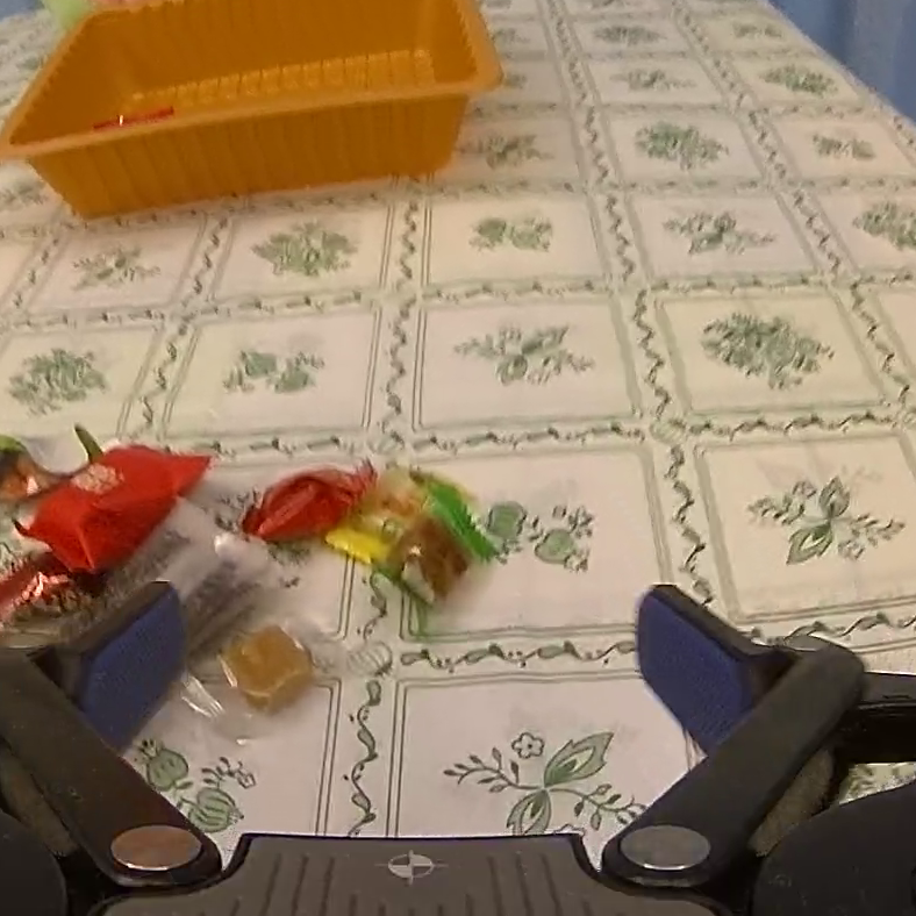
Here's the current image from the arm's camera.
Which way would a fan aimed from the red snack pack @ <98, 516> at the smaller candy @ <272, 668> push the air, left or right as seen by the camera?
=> right
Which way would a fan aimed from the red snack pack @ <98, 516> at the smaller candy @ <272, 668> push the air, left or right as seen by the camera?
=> right
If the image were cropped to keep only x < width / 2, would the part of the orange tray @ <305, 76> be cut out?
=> no
